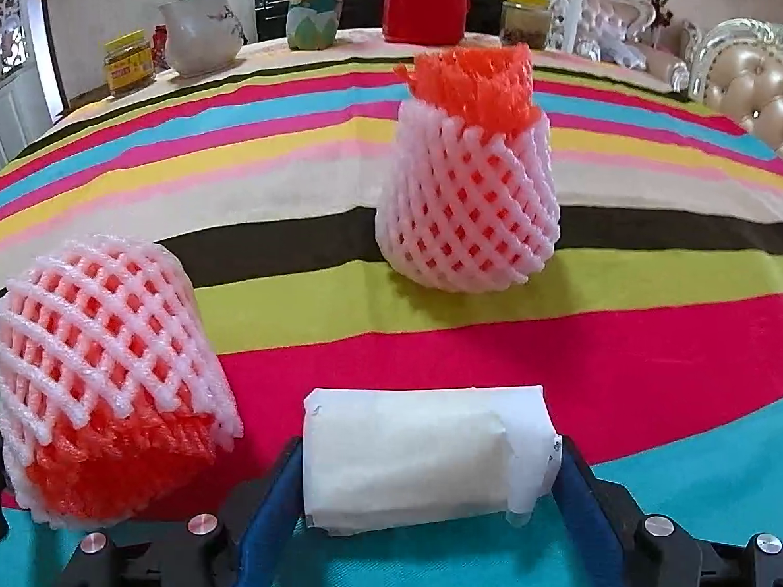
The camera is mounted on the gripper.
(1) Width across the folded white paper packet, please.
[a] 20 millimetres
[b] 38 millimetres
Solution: [b] 38 millimetres
